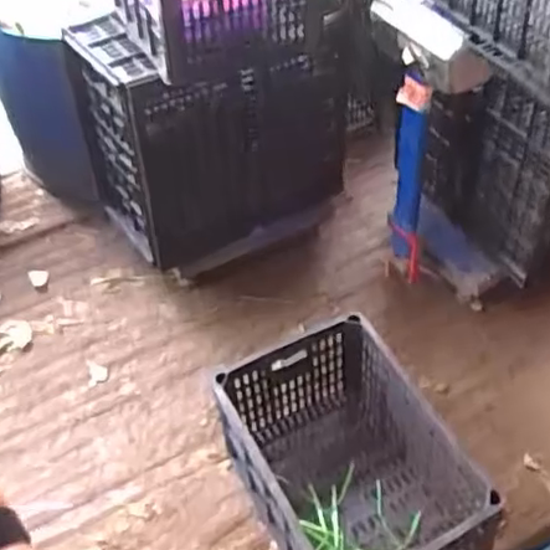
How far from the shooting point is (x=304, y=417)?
1403mm

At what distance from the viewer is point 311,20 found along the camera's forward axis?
1.377m

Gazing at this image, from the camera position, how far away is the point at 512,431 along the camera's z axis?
1.372 meters

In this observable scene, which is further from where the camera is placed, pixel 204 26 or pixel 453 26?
pixel 453 26

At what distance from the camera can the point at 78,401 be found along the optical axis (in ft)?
4.905

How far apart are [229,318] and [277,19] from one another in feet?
2.007

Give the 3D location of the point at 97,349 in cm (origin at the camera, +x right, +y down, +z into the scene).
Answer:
(-37.4, 16.1, 159.1)

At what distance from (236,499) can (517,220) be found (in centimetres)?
76.1

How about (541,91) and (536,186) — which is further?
(536,186)

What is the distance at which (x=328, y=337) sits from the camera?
4.284 feet

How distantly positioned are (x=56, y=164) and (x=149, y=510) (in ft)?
3.445

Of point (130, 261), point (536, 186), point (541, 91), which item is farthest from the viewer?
point (130, 261)

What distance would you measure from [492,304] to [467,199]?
0.789 ft

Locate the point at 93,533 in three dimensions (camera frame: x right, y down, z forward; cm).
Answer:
(-31.2, 44.9, 128.1)

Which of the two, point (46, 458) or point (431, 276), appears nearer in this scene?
point (46, 458)

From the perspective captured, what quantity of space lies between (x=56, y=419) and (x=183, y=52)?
73.7cm

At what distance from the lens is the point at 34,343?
5.263ft

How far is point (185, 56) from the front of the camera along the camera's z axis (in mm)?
1312

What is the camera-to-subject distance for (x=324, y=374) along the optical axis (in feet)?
4.457

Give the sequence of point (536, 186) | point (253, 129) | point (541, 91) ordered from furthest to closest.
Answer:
point (253, 129), point (536, 186), point (541, 91)

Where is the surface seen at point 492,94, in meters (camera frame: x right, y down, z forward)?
(0.411, -0.337, 1.391)

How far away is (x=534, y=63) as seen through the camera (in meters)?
1.264

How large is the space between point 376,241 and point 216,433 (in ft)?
2.036
